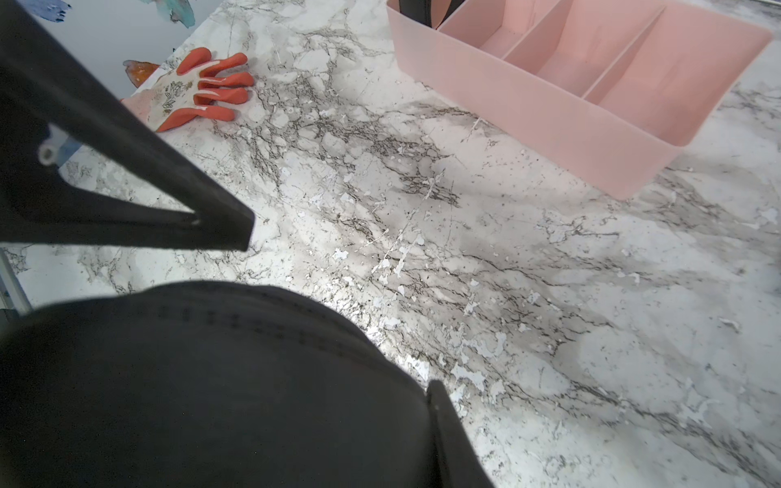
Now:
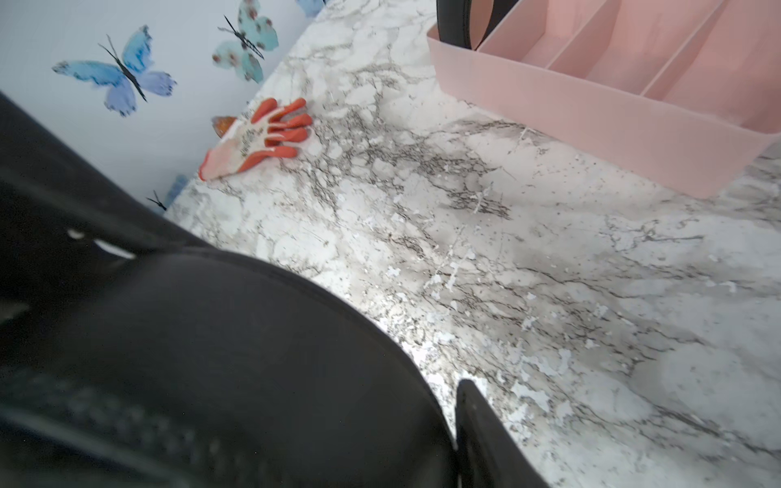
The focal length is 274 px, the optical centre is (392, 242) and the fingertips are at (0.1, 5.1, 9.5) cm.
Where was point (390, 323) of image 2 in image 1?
[335, 307]
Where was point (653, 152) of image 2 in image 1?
[587, 154]
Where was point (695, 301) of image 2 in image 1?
[609, 290]
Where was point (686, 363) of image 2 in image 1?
[598, 344]
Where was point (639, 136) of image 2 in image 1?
[577, 137]
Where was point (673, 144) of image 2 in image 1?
[603, 147]
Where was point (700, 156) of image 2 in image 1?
[623, 161]
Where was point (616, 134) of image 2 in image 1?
[557, 133]
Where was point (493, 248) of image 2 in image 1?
[441, 234]
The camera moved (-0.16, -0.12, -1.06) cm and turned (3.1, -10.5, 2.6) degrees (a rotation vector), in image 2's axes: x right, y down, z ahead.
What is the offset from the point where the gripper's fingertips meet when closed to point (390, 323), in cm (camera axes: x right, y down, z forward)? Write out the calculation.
Same point in image 1: (335, 307)
Lens distortion: small
Without the rotation = (335, 307) rotated by (-3.1, 10.5, -2.6) degrees = (389, 323)
Parallax in x = 389 - 390 = -1 px, too small to triangulate
Depth by eye: about 27.3 cm
Right of the camera: about -0.2 cm
Down from the camera: about 7.5 cm
From the fingertips = (right, down, depth) - fingertips = (-0.2, 7.5, 27.3) - (0.1, 5.1, 9.5) = (-0.3, 2.4, 17.8) cm
Would the fingertips close on that exact spot? no
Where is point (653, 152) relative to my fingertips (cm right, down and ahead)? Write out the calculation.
Same point in image 1: (587, 154)
Lens distortion: small
Without the rotation = (587, 154) rotated by (-3.1, 10.5, -2.6) degrees = (665, 146)
Parallax in x = 665 - 653 = 12 px
Pixels from centre = 665 - 392 = 273 px
Depth = (focal length * move right - pixels from centre * move ahead) / parallax = (274 * (-0.16) - 273 * (-1.06)) / 12 = (-43.84 - (-289.38)) / 12 = 245.54 / 12 = 20.5 cm
Right of the camera: about 19.6 cm
Down from the camera: about -6.3 cm
From the fingertips = (right, down, depth) - fingertips = (19.6, -6.3, 20.5) - (0.1, 5.1, 9.5) = (19.5, -11.4, 11.0) cm
Would the fingertips close on that exact spot? no
